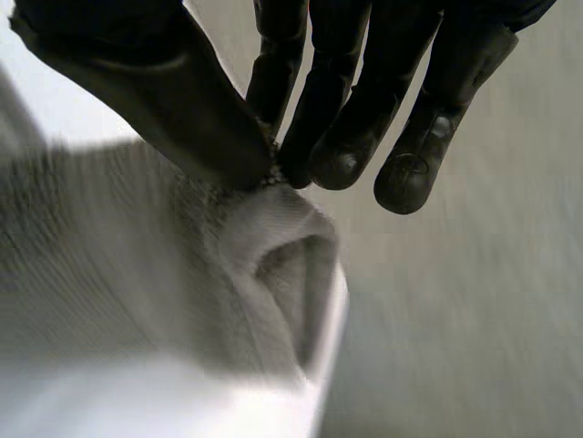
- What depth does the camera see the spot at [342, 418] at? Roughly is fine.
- 89 cm
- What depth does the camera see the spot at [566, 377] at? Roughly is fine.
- 70 cm
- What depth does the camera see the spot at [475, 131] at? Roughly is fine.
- 59 cm
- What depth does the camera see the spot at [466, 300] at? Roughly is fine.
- 70 cm
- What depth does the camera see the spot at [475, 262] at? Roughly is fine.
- 67 cm
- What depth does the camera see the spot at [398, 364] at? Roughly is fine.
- 79 cm
